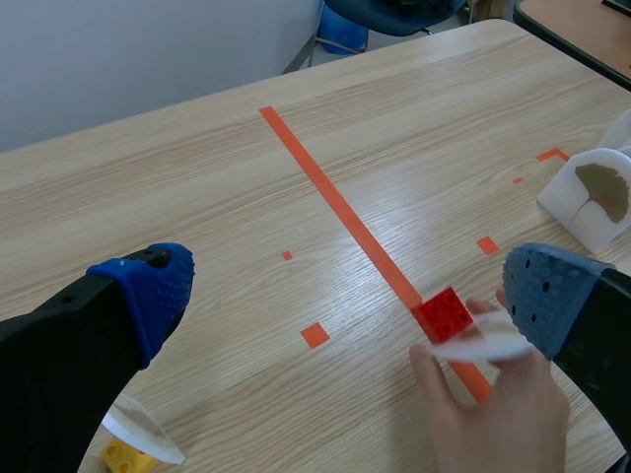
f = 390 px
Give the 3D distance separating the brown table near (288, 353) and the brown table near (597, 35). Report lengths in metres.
0.810 m

